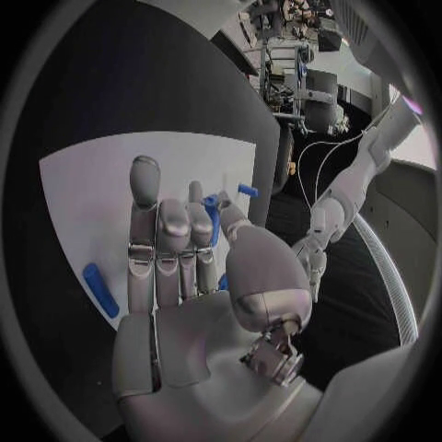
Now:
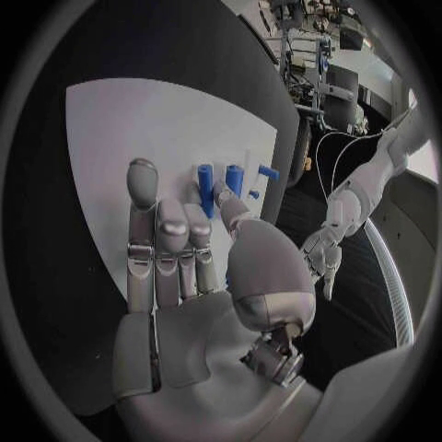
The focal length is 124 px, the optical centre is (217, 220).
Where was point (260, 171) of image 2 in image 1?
[239, 190]
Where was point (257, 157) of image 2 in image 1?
[236, 178]
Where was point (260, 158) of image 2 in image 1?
[239, 178]
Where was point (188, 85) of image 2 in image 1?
[163, 126]
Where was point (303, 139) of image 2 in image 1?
[285, 146]
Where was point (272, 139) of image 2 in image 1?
[251, 156]
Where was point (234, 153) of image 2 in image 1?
[212, 180]
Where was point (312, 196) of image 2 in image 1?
[299, 198]
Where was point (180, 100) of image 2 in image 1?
[156, 143]
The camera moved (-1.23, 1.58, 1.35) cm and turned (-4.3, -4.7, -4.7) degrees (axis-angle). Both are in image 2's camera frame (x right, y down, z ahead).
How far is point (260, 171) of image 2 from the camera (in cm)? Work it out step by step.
Match in image 1: (239, 190)
Lens distortion: too large to triangulate
Estimated depth ≈ 24.6 cm
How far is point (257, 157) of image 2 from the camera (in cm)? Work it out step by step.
Match in image 1: (236, 178)
Lens distortion: too large to triangulate
Estimated depth ≈ 23.7 cm
